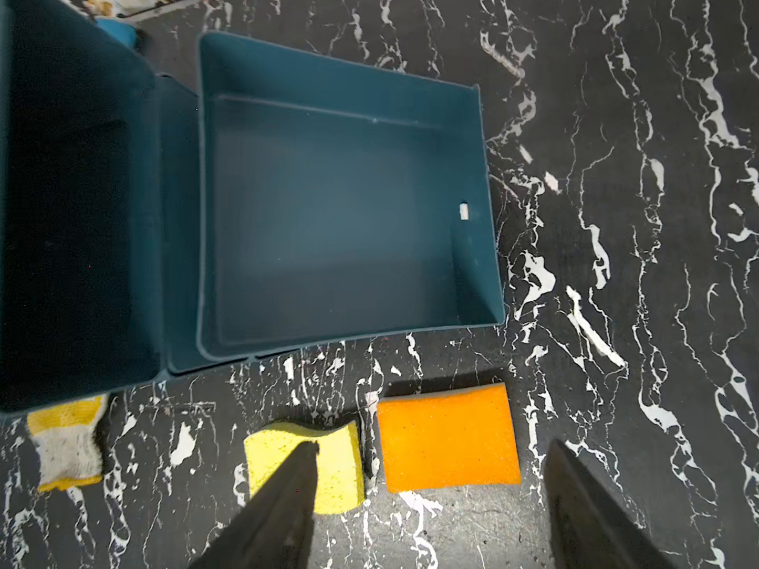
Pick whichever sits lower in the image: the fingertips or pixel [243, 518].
Pixel [243, 518].
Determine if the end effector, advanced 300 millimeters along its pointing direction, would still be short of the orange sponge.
Nope.
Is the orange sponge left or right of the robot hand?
Right.
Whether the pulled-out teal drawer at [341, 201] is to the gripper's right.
Nope.
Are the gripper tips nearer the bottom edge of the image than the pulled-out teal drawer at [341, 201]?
Yep.
